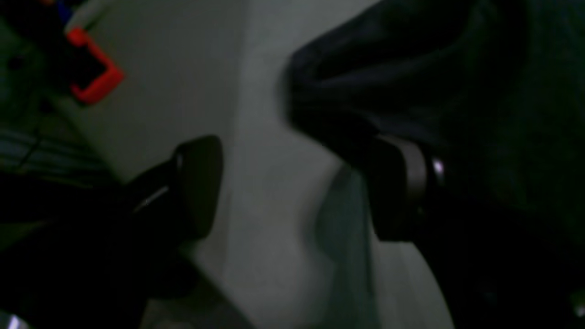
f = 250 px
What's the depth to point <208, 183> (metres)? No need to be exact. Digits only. 0.09
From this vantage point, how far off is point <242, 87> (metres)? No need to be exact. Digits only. 0.15
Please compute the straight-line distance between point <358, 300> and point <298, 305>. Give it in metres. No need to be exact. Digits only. 0.03
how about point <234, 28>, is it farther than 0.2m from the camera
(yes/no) no
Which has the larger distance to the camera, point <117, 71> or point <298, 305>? point <117, 71>
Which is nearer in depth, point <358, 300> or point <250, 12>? point <358, 300>
